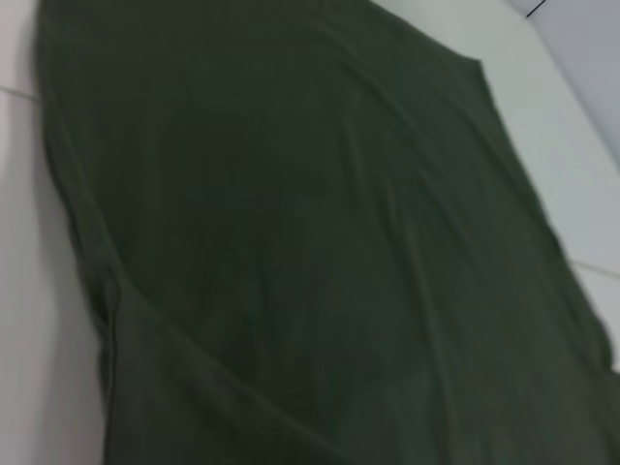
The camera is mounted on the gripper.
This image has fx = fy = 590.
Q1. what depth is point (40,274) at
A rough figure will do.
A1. 250 mm

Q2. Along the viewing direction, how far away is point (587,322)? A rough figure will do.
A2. 535 mm

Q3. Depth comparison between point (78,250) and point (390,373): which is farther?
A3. point (390,373)

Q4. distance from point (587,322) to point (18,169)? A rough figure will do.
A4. 479 mm

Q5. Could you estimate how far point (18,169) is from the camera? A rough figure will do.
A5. 273 mm

